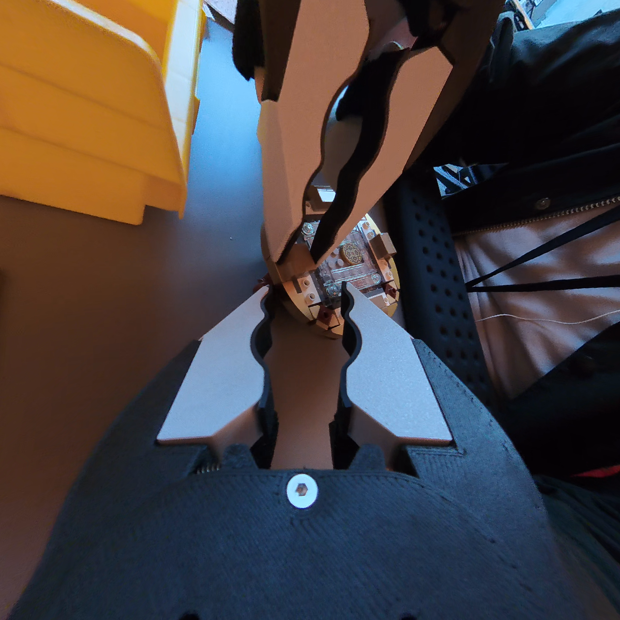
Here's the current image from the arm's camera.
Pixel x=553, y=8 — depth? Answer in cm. It's 381.0 cm away.
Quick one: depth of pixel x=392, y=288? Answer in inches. Roughly 7.1 in.
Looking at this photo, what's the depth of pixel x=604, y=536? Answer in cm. Depth: 17.5 cm.
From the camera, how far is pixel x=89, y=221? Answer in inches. Around 5.4 in.
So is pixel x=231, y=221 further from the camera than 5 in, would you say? yep
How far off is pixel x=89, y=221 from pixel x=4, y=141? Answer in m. Best guess: 0.047 m.
